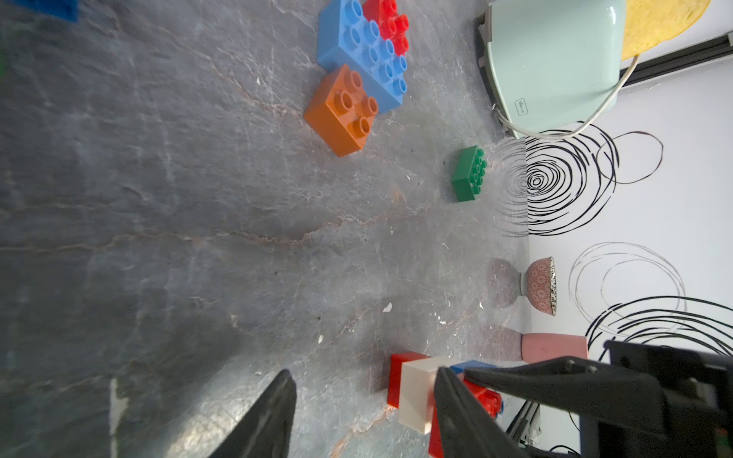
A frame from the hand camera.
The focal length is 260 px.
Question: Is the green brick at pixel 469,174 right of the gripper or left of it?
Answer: right

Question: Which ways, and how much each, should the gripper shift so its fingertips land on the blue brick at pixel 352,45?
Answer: 0.6 centimetres to the left, 11.1 centimetres up, 11.0 centimetres forward

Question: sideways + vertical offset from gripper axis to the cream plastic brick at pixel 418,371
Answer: 3.4 centimetres to the right, 5.4 centimetres down

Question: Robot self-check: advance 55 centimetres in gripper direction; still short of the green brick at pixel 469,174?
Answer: no

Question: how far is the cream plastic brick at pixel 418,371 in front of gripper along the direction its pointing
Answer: 4.1 centimetres

